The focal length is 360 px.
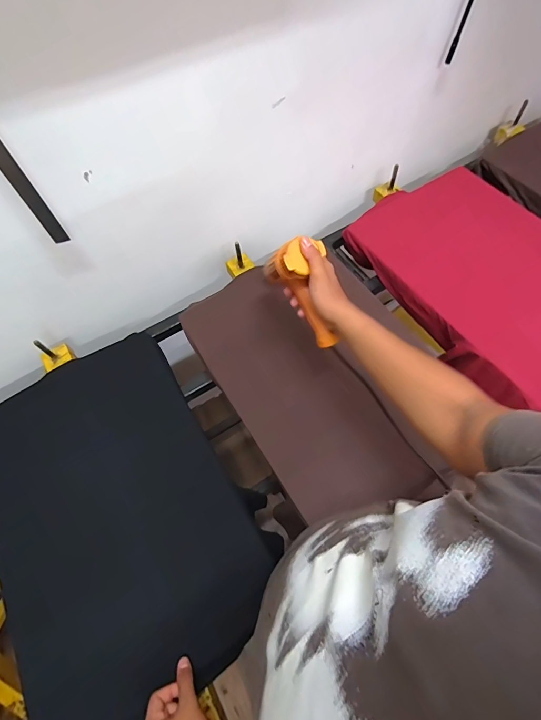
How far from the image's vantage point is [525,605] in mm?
195

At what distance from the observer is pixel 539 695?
0.165m

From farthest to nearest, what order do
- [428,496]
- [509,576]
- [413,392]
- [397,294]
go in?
[397,294], [428,496], [413,392], [509,576]

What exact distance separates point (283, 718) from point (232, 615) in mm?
371

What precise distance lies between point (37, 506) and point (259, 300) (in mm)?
613

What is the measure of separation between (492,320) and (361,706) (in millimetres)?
766

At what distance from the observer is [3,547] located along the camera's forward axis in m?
0.650

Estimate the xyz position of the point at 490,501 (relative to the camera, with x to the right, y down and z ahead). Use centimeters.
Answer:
(15.7, 10.1, 25.8)

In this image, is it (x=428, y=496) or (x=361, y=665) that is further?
(x=428, y=496)

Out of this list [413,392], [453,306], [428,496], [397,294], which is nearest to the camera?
[413,392]

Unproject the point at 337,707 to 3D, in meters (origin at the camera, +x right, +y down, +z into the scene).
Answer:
(0.044, 0.229, 0.239)

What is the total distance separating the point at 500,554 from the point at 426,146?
3.679 feet

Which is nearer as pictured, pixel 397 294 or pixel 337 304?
pixel 337 304

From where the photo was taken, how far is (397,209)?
0.881 metres

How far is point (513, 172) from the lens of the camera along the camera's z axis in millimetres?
1125

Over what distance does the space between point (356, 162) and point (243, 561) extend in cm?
100.6

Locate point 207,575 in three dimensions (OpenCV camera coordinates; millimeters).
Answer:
(-110, 374, 629)

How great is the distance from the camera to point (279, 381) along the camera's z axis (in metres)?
0.766

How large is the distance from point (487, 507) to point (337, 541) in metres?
0.198

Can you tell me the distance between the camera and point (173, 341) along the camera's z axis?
86.6cm

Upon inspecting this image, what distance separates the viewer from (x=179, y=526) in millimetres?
653

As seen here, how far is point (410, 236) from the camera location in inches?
33.37

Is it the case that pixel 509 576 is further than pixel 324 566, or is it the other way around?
pixel 324 566
